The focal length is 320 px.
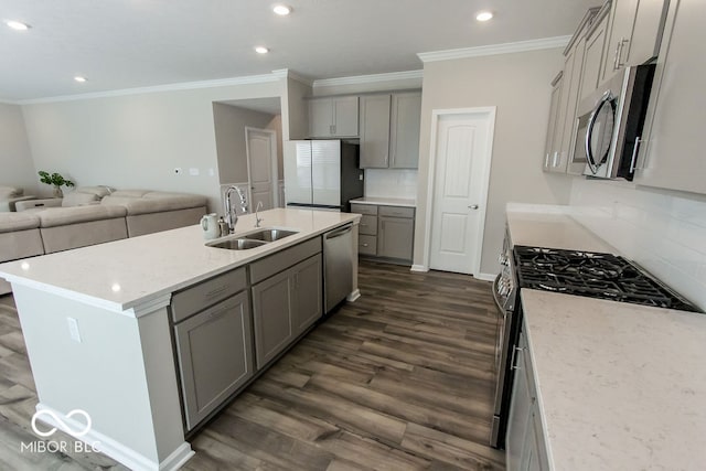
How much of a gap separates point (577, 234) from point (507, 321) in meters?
1.53

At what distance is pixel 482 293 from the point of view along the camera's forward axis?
3650 mm

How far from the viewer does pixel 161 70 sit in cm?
455

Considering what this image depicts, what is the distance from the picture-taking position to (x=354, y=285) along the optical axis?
11.4ft

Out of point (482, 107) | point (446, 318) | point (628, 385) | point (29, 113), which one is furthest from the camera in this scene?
point (29, 113)

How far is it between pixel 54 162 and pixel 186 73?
507cm

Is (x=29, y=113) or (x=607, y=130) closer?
(x=607, y=130)

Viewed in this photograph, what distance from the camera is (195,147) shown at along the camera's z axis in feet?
18.8

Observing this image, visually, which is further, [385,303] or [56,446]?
[385,303]

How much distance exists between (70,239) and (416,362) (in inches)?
164

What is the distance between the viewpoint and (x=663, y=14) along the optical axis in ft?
3.27

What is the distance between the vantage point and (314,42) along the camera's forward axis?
11.2 feet

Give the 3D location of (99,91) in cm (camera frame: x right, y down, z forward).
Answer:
(-476, -272, 605)

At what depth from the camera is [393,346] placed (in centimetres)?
263

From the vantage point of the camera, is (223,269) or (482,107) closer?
(223,269)

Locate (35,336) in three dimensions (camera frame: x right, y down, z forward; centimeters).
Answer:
(-170, 54, 172)

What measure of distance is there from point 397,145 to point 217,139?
3.16 metres

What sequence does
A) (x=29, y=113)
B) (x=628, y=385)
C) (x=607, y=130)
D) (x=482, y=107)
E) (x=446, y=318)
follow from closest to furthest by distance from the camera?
(x=628, y=385) < (x=607, y=130) < (x=446, y=318) < (x=482, y=107) < (x=29, y=113)

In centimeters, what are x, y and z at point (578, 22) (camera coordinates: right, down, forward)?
(200, -189, 285)

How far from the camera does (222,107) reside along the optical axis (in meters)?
5.56

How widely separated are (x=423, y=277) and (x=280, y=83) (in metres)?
3.44

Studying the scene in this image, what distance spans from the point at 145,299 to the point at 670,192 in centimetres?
213

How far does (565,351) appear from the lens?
3.05 ft
